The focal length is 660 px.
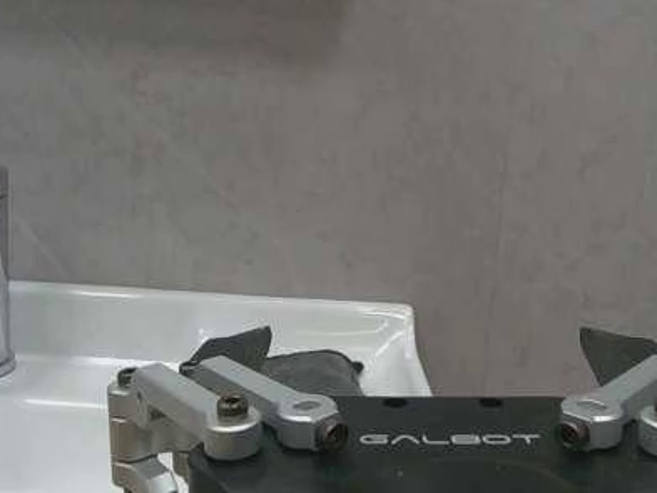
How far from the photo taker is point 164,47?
0.664 meters

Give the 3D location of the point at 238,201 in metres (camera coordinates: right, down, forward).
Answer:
(-0.093, -0.048, 0.693)

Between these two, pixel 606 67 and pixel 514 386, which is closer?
pixel 606 67

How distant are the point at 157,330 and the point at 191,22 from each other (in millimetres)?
313

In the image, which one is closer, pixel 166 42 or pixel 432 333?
pixel 166 42

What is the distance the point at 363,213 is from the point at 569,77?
0.264 m

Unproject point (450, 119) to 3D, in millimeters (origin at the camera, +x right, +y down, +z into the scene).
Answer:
(129, -135, 676)

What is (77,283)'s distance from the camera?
0.710 meters

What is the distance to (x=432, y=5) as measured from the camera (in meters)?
0.654

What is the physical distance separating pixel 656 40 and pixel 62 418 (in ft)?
2.264

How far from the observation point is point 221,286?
71.0 centimetres

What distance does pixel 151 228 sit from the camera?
0.699 metres

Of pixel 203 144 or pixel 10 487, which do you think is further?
pixel 203 144

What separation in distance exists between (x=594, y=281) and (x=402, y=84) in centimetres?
30.5

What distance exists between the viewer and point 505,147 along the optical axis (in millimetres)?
682

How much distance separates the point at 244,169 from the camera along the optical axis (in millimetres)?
687

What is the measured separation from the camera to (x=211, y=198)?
27.27 inches
